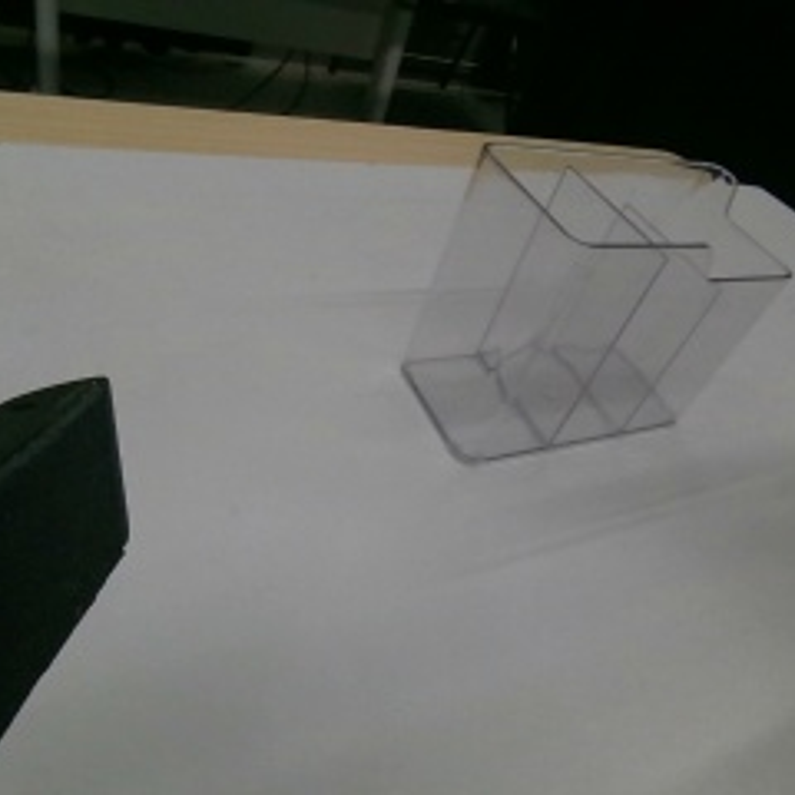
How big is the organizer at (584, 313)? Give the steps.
Real size ≈ 12.7 cm
Edge pixels: (547, 450), (657, 155)
Size in the image = √((657 - 547)² + (450 - 155)²) = 315 px
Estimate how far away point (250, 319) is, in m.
0.303
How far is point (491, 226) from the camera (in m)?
0.241
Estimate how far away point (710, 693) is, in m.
0.235
